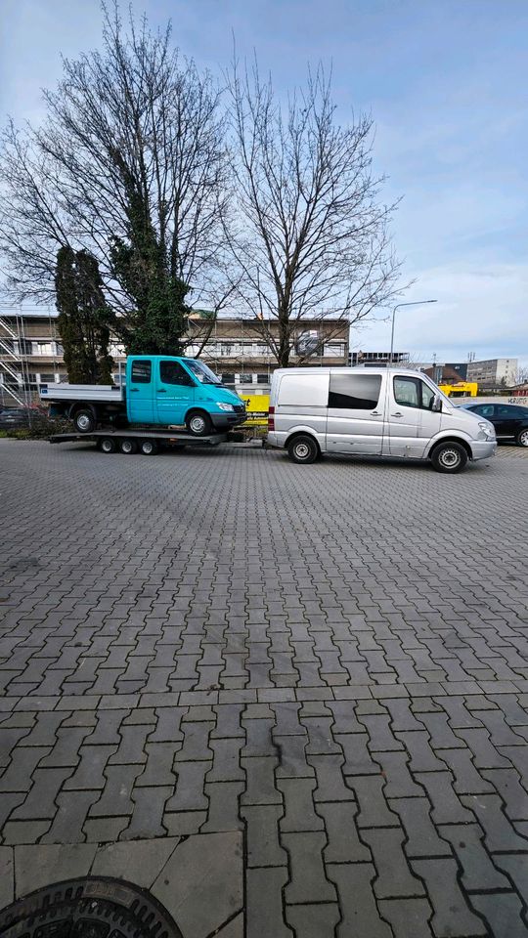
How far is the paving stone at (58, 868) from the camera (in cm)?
184.6
